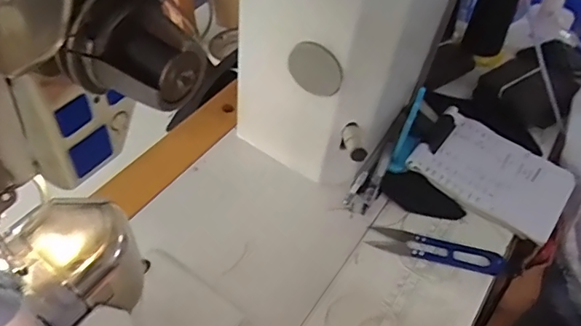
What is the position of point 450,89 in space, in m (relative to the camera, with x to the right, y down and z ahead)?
(0.189, -0.086, 0.573)

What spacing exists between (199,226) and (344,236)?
13.4 centimetres

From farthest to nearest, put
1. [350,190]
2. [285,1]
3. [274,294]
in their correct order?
1. [350,190]
2. [274,294]
3. [285,1]

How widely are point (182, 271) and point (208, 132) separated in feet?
0.640

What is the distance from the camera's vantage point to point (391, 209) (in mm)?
473

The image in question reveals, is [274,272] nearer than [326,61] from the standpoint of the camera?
No

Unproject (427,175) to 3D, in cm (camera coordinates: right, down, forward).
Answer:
(13.5, 1.2, 48.0)

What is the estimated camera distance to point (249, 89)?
456 millimetres

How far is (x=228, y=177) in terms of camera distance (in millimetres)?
481

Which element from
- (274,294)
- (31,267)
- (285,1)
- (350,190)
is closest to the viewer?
(31,267)

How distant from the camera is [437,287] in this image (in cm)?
41.5

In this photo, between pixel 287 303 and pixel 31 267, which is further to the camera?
pixel 287 303

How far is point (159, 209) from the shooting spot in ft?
1.448

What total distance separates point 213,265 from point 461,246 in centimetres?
21.9

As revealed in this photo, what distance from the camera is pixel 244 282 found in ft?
1.336

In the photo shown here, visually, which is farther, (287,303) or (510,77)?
(510,77)

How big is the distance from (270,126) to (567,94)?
0.329m

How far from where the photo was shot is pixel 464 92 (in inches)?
22.51

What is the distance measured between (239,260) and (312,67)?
0.574ft

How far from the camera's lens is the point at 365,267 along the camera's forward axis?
43.1 centimetres

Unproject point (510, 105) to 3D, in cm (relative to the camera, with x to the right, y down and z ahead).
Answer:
(24.7, -6.5, 54.4)

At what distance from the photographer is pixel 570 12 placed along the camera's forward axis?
0.668 m

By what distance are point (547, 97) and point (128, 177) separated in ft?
1.559
